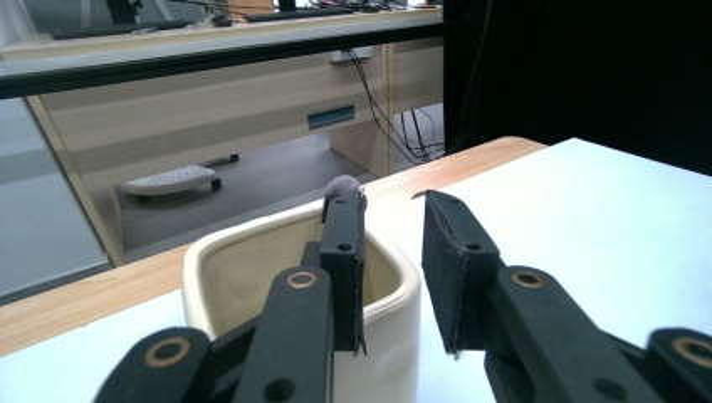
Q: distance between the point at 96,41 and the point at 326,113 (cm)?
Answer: About 78.8 centimetres.
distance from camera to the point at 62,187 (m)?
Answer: About 1.097 metres.
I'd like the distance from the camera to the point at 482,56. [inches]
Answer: About 49.8 inches.
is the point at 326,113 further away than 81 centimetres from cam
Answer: Yes.
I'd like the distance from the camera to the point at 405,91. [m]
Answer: About 1.664 metres.
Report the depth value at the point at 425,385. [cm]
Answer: About 21.1 centimetres.
